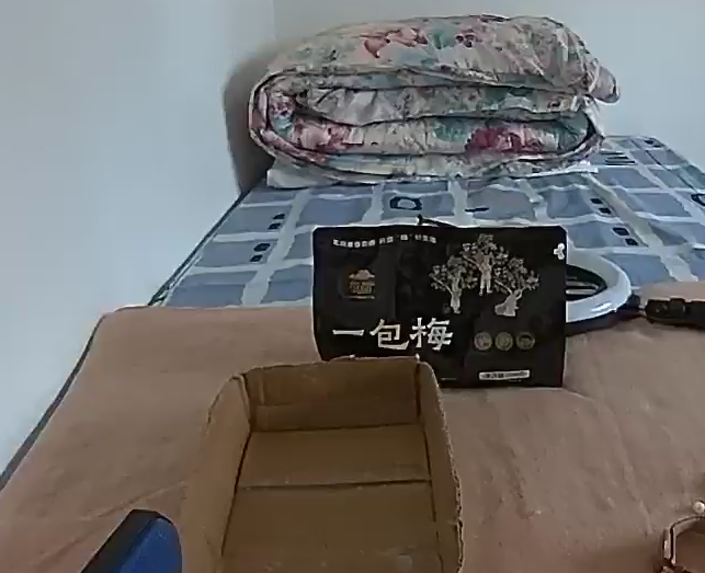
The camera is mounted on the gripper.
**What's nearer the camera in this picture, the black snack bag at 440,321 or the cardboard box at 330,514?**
cardboard box

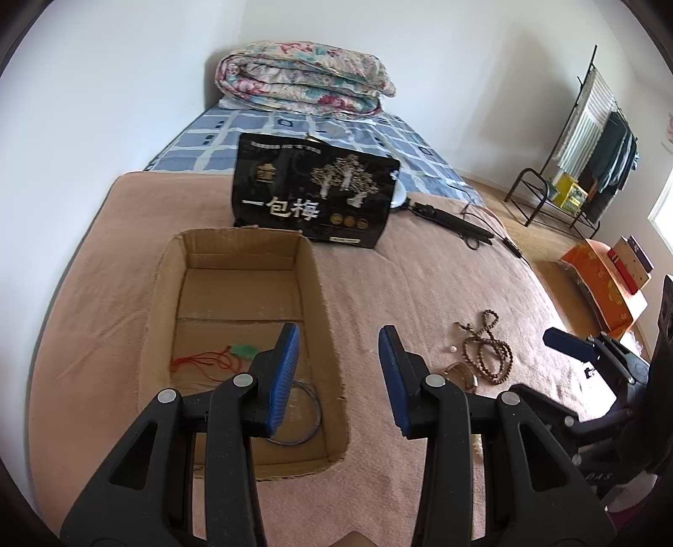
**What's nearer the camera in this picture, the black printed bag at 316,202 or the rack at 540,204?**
black printed bag

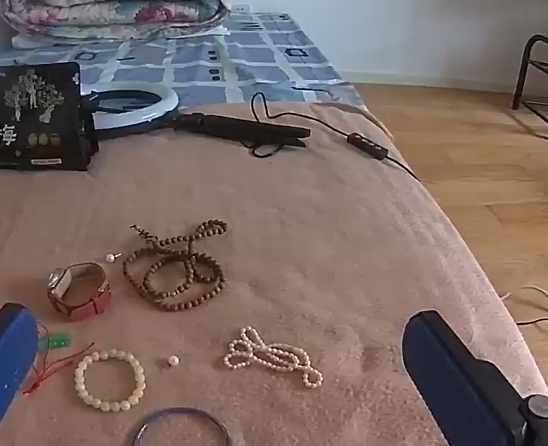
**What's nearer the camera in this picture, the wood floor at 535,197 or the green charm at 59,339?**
green charm

